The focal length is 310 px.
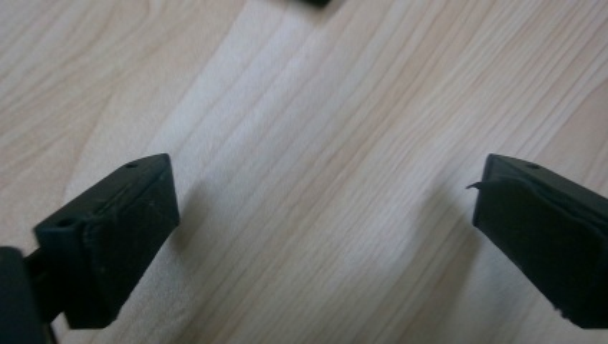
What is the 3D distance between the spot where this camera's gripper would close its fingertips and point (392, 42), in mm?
56

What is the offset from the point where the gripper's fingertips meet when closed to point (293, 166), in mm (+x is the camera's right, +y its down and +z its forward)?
(-13, -4, -9)

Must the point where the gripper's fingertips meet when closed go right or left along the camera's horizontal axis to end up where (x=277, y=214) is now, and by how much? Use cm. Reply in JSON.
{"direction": "left", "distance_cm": 1.8}

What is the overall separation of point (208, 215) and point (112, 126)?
0.05m

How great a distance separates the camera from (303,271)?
0.09 meters

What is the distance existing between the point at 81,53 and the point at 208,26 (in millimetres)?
47

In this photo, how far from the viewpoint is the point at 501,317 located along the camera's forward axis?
0.09 m

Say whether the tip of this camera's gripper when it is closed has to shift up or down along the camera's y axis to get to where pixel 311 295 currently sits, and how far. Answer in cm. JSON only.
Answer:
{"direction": "down", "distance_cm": 3.5}

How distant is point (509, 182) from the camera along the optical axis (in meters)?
0.07

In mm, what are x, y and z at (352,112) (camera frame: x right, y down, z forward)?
(17, -21, 108)

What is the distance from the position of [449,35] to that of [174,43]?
0.340 feet

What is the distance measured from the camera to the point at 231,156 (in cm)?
10.3

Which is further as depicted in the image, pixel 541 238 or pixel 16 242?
pixel 16 242

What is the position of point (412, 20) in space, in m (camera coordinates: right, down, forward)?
(0.042, -0.058, 0.119)

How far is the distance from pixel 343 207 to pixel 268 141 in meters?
0.03

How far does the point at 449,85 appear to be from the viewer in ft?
0.37

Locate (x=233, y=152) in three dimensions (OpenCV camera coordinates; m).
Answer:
(-0.024, -0.007, 0.104)

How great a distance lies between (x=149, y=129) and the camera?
106mm

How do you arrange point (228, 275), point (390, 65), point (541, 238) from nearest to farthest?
1. point (541, 238)
2. point (228, 275)
3. point (390, 65)

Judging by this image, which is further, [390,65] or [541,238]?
[390,65]

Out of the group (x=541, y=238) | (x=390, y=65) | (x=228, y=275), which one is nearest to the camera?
(x=541, y=238)

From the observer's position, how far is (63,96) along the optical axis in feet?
0.36

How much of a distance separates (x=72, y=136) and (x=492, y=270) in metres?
0.14

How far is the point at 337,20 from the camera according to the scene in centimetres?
11.9

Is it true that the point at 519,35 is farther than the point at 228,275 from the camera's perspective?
Yes

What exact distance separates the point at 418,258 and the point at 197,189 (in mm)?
73

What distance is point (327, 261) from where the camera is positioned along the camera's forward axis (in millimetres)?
95
